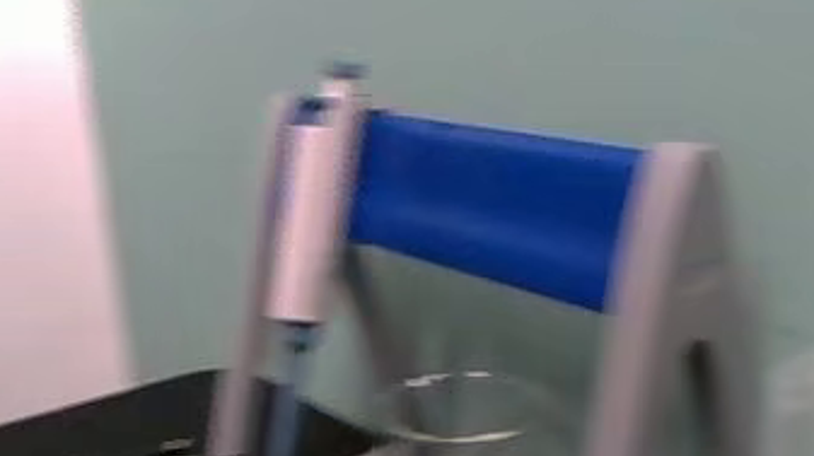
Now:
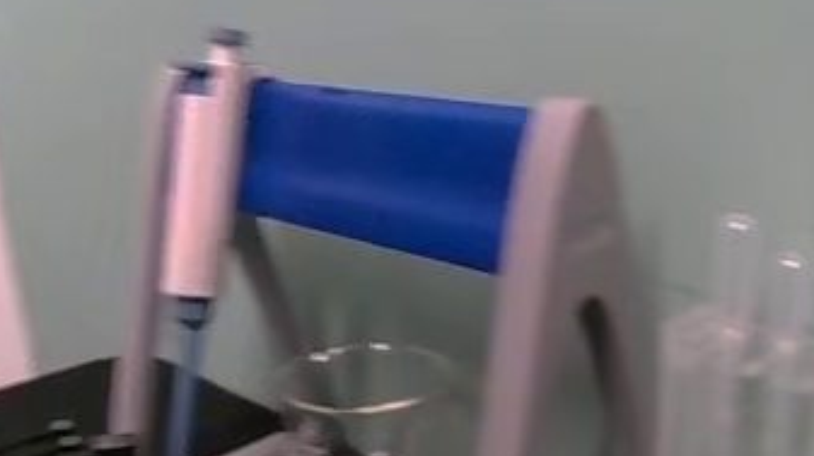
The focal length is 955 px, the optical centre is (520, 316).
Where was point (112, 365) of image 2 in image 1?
[214, 381]
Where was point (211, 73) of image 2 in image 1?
[325, 105]
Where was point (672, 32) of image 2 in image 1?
[786, 75]
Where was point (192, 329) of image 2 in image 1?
[295, 352]
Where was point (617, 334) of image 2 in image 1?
[721, 378]
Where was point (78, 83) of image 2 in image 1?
[188, 104]
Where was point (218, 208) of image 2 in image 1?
[327, 236]
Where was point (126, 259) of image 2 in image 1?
[226, 275]
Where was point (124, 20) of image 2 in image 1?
[235, 45]
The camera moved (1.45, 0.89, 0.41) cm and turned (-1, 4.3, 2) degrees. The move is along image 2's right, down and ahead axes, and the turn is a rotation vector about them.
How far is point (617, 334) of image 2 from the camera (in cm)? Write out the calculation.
Same point in image 1: (721, 378)
Lens distortion: small
Corrected for the turn = (721, 378) rotated by (1, -4.3, -2) degrees = (649, 355)
Shift in x = 649 - 617 = 32 px
Pixels from centre = 649 - 520 = 129 px
Depth = (focal length * move right - pixels from centre * move ahead) / shift = (955 * 1.45 - 129 * 0.41) / 32 = (1384.75 - 52.89) / 32 = 1331.86 / 32 = 41.6 cm
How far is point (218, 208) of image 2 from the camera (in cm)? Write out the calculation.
Same point in image 1: (327, 236)
Lens distortion: small
Corrected for the turn = (327, 236) rotated by (1, -4.3, -2) degrees = (248, 226)
Shift in x = 248 - 218 = 30 px
Pixels from centre = 248 - 520 = -272 px
Depth = (focal length * move right - pixels from centre * move ahead) / shift = (955 * 1.45 - (-272) * 0.41) / 30 = (1384.75 - (-111.52)) / 30 = 1496.27 / 30 = 49.9 cm
